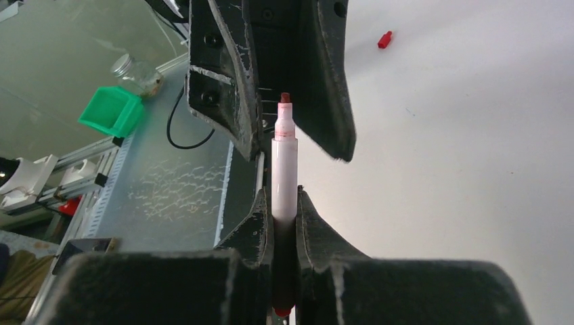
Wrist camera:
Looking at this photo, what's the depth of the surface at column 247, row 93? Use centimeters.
11.3 cm.
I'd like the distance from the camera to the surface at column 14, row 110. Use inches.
50.2 in.
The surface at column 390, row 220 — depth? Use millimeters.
357 mm.
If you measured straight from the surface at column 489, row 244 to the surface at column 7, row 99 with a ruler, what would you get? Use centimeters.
172.2 cm.
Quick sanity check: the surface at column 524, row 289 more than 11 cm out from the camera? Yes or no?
Yes.
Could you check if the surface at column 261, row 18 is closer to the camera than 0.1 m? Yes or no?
No.
